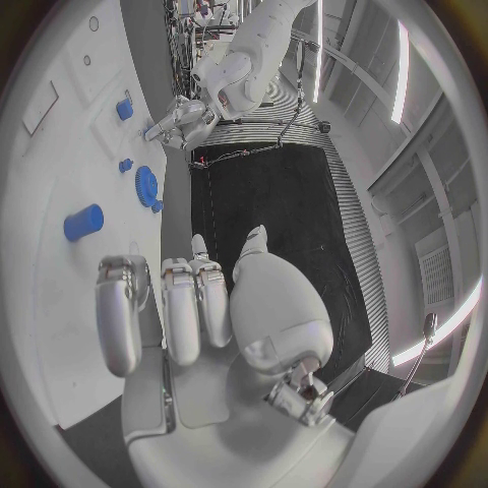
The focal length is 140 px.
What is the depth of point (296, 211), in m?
1.03
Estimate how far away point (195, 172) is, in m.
0.98
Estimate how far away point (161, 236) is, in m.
0.28
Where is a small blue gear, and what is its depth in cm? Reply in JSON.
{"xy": [146, 183], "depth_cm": 19.8}
